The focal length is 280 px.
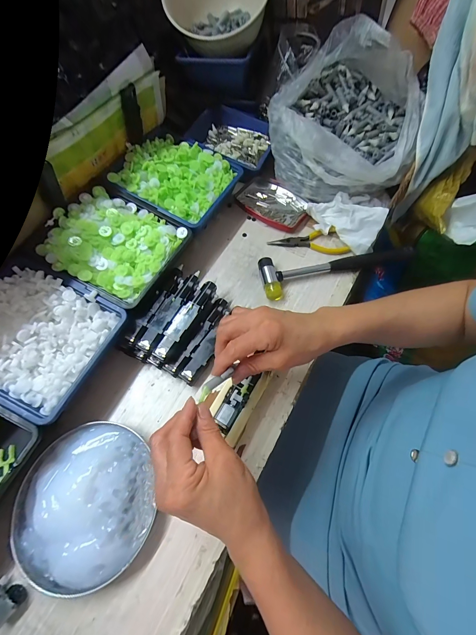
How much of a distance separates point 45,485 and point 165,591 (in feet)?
0.516

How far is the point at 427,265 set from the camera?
0.486 m

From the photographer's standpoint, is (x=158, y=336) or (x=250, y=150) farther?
(x=250, y=150)

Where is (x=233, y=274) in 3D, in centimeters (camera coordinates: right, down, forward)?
(-0.5, -6.8, 42.1)

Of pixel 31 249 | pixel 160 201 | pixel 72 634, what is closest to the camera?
pixel 72 634

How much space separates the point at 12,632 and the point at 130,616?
110mm

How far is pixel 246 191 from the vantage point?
49.5cm

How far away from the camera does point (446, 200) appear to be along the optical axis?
38.8cm

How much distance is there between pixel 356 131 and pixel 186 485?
1.782ft

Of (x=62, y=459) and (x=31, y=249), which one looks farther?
(x=31, y=249)

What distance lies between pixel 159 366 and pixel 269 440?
6.26 inches

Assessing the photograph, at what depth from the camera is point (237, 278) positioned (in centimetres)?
41.8

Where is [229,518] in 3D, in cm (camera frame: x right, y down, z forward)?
(-0.5, 14.0, 19.9)

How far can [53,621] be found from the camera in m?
0.276

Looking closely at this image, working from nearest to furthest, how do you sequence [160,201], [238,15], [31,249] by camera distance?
[31,249] < [160,201] < [238,15]

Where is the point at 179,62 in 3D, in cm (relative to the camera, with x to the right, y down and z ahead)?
(-9.6, -42.7, 45.8)

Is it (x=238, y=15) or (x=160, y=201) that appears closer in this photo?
(x=160, y=201)

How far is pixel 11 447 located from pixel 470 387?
1.558 ft

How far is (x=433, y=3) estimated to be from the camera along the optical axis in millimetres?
344

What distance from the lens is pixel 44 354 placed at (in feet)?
1.062

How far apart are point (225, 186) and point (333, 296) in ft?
0.773

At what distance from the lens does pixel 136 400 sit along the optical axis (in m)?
0.353

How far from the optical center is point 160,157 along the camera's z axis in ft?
1.375
